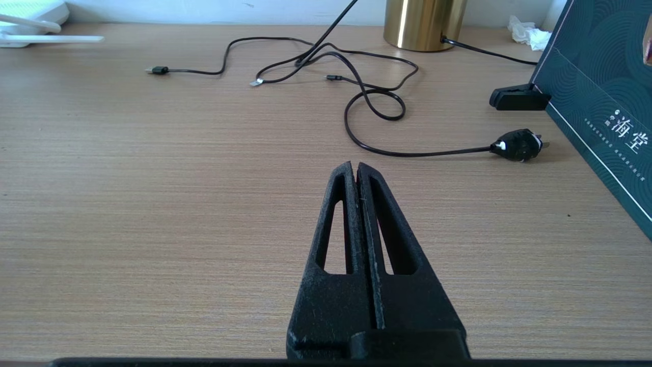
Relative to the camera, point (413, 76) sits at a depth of 17.5 inches.
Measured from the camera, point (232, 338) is 8.0 inches away.
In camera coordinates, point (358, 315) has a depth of 2.8 inches.
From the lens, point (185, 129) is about 14.2 inches away.
